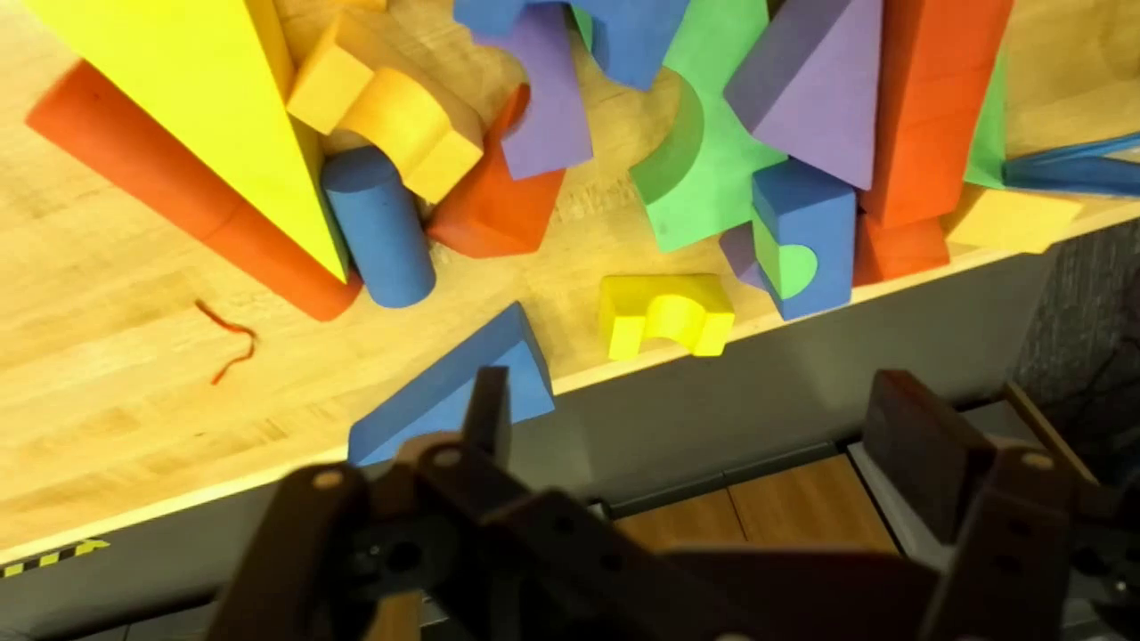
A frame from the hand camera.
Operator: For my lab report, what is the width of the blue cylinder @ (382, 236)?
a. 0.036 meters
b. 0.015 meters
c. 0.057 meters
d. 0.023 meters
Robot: a
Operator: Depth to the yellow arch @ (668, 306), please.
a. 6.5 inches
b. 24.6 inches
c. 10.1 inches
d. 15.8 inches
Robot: d
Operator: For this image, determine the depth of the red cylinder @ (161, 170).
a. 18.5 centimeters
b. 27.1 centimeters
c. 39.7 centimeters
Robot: b
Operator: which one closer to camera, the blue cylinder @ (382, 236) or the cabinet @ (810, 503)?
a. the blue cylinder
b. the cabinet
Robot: a
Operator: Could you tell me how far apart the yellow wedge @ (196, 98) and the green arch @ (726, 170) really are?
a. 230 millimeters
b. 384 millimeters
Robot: a
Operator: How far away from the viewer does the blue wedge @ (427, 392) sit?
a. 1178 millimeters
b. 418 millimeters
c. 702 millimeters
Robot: b
